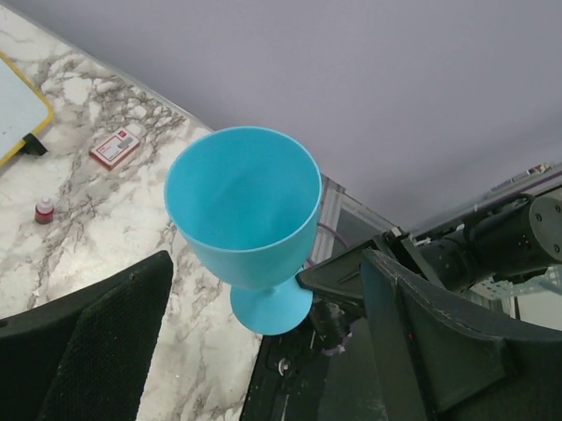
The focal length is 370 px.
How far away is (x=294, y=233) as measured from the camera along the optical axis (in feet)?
0.579

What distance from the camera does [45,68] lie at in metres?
0.572

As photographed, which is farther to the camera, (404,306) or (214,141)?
(214,141)

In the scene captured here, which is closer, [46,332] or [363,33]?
[46,332]

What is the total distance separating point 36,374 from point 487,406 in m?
0.081

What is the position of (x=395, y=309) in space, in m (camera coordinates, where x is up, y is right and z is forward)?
(-0.029, 0.033, 0.105)

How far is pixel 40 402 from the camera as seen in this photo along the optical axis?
6.7cm

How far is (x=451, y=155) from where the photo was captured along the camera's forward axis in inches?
26.02

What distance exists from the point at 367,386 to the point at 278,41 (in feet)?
1.949

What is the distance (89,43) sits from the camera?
0.649 metres

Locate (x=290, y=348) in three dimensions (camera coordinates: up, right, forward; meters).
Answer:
(-0.222, 0.016, 0.583)

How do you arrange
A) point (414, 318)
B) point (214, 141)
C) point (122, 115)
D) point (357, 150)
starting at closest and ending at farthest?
point (414, 318) → point (214, 141) → point (122, 115) → point (357, 150)

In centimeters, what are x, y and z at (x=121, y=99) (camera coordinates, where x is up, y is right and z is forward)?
(18.8, -27.1, 61.9)

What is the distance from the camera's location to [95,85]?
23.80 inches

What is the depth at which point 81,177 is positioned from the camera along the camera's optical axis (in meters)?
0.531

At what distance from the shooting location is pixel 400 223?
855 mm

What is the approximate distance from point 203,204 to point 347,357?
0.514m

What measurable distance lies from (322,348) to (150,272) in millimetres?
545

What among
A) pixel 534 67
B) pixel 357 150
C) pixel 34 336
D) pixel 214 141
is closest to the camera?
pixel 34 336

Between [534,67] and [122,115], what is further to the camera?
[122,115]

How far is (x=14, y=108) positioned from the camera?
47.8cm

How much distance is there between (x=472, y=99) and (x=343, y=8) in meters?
0.245

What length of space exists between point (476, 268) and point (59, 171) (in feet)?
1.786
